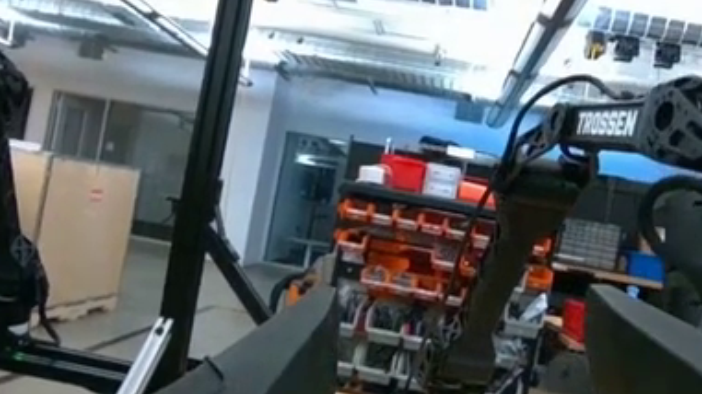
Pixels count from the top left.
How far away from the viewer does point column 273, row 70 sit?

around 17.6 ft

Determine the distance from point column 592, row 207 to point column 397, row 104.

around 6.4 ft

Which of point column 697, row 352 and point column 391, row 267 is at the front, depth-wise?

point column 697, row 352

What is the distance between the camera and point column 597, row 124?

around 1.5 ft

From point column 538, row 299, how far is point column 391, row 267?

around 1.9 ft

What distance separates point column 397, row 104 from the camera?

around 17.2 ft

